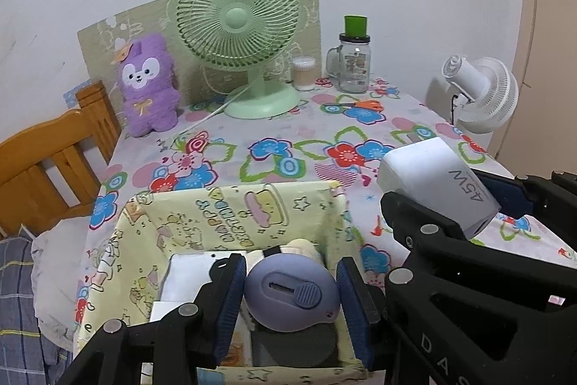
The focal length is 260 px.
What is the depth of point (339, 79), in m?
0.565
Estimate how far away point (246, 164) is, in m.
0.387
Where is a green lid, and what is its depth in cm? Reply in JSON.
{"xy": [356, 26], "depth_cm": 46.8}
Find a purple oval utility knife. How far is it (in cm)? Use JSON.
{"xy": [290, 294], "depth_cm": 10.8}
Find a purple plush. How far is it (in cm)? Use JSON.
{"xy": [146, 88], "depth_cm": 44.3}
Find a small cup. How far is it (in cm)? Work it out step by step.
Location: (303, 73)
Endpoints: (291, 74), (318, 72)
Size in pixels = √((318 − 291)² + (74 − 72)²) = 27 px
Physical size ≈ 6.3 cm
Distance from the camera = focal length × physical size / size in pixels = 260 × 6.3 / 27 = 60.7 cm
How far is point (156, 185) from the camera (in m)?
0.378
